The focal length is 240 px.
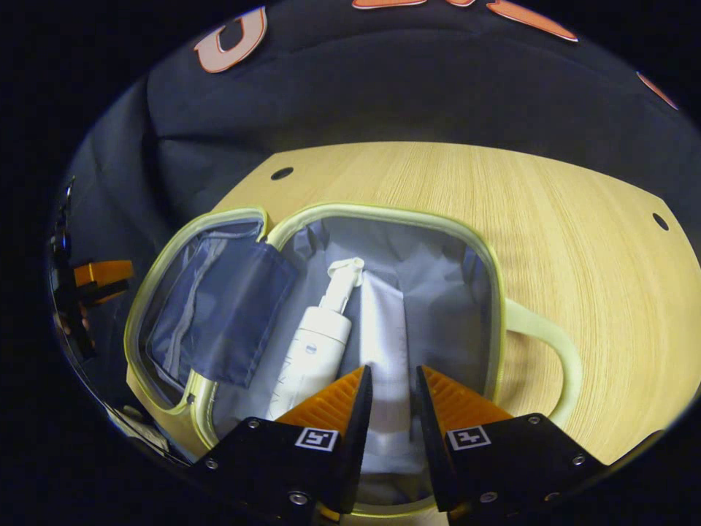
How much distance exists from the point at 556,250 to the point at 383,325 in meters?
0.227

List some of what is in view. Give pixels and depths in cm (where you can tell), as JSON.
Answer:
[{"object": "small yellow-green suitcase", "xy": [387, 212], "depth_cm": 20.2}, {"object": "handle", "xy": [568, 353]}, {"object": "white pump bottle", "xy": [318, 343], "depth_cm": 16.0}, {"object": "pale tube", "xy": [387, 329], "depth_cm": 17.3}, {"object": "wooden table", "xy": [577, 219], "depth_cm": 20.9}]

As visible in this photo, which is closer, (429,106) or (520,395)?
(520,395)

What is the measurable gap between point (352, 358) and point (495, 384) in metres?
0.111

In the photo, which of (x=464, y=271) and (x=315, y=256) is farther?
(x=315, y=256)

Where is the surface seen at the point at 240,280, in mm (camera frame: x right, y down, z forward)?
(-98, 16, 191)

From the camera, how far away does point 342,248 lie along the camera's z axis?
0.250m

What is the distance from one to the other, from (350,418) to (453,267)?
6.37 inches

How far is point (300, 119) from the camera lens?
40.4 cm

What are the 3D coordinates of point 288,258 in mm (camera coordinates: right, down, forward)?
(-62, -6, 229)

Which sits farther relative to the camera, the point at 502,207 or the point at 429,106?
the point at 429,106

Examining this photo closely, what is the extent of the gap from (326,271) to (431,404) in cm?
18.4

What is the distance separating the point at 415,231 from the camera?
0.656 ft

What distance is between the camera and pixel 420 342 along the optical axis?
17.7 cm

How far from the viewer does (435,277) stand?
204mm

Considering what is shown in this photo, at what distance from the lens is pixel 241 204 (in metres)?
0.429

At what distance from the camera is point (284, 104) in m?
0.365

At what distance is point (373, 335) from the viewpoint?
167 millimetres
